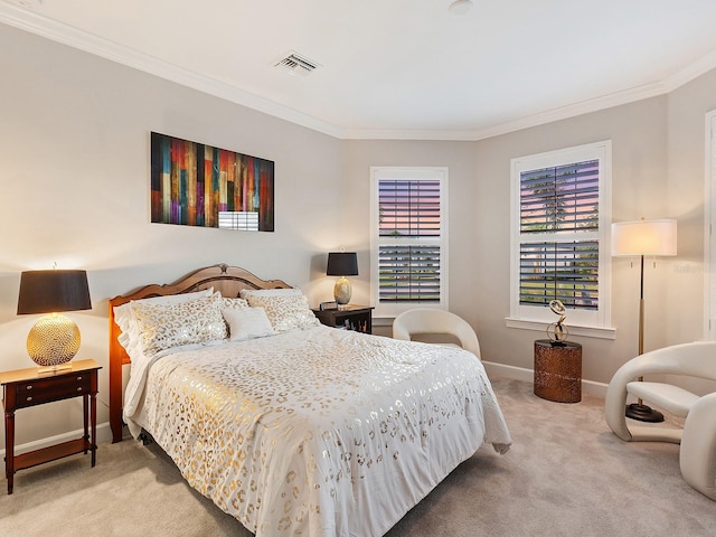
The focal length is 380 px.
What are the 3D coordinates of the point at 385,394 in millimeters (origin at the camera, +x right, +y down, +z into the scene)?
(132, 605, 1802)

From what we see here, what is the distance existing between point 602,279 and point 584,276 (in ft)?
0.53

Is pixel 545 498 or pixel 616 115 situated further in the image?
pixel 616 115

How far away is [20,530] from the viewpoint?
182 cm

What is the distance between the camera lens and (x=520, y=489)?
7.04 ft

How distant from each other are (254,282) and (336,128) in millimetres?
2114

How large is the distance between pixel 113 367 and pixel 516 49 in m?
3.82

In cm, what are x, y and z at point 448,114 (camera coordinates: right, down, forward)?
(98, -167, 407)

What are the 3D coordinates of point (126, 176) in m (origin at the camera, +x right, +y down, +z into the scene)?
(-1.78, -0.71, 2.90)

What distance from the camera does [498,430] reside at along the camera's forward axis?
7.86ft

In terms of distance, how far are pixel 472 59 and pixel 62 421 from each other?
160 inches

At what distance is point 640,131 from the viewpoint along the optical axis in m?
3.49

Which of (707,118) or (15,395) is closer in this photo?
(15,395)

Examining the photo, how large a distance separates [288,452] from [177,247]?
2331 mm

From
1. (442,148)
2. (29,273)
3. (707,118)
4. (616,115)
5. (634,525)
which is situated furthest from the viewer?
(442,148)

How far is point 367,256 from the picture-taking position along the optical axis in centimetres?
457

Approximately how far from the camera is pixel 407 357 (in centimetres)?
234

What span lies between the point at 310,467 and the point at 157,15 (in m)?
2.87

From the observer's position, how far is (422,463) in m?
1.89

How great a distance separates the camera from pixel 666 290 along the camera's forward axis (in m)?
3.37

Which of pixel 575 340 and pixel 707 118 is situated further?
pixel 575 340

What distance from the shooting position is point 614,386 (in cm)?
278

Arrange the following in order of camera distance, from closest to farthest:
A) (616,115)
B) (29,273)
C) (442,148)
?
1. (29,273)
2. (616,115)
3. (442,148)
